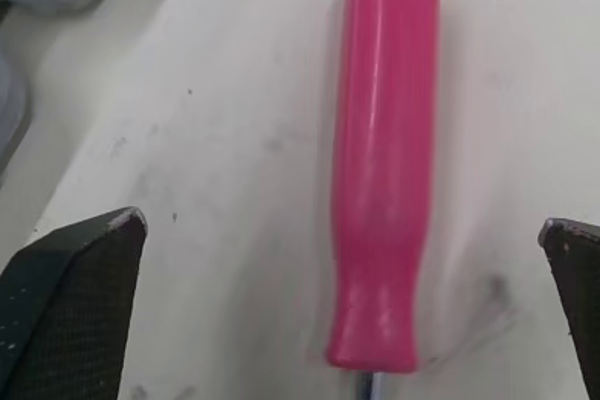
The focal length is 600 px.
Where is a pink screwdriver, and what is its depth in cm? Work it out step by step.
Location: (382, 154)
Edge pixels: (335, 250), (420, 254)
Apparent span = √((420 − 335)² + (254 − 250)²) = 85 px
Real span ≈ 1.7 cm
Depth = focal length × real span ÷ apparent span = 600 × 1.7 ÷ 85 = 12.0 cm
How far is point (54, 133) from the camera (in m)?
0.14
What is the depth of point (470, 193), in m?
0.13
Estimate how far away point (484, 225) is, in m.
0.13
